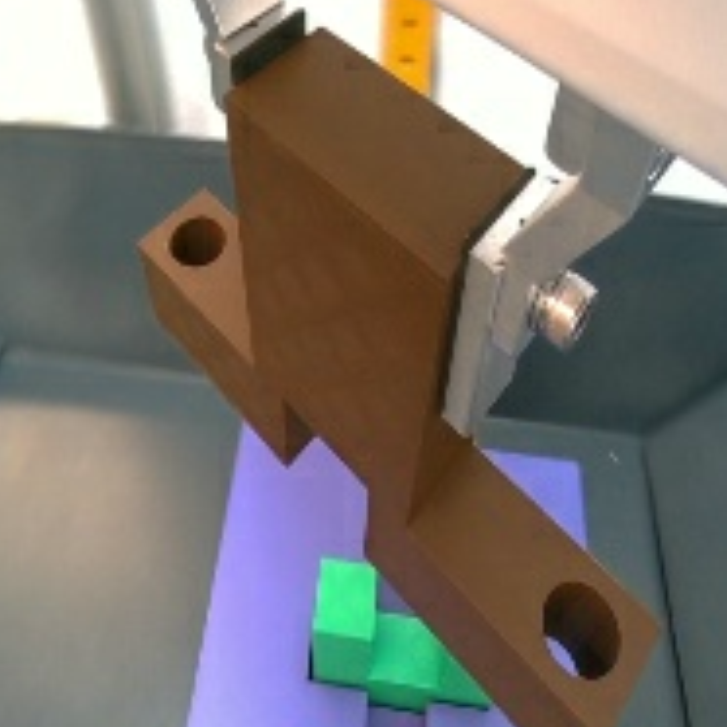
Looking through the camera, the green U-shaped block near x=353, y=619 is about 30 cm away.
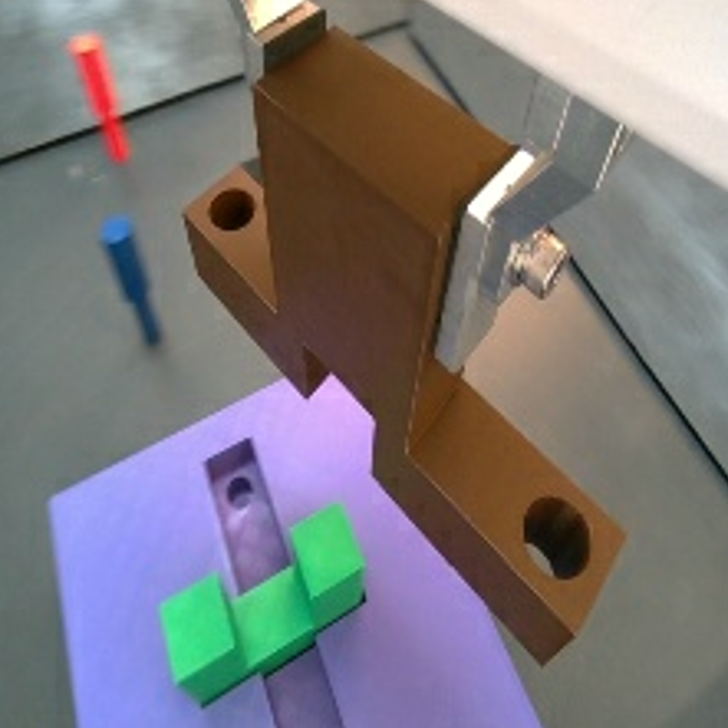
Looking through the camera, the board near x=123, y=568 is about 31 cm away.
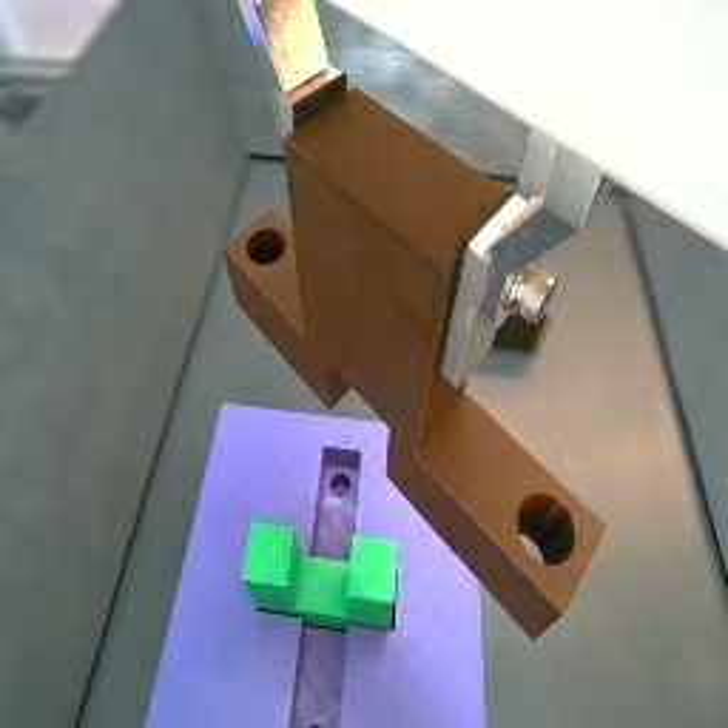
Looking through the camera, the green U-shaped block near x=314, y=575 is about 33 cm away.
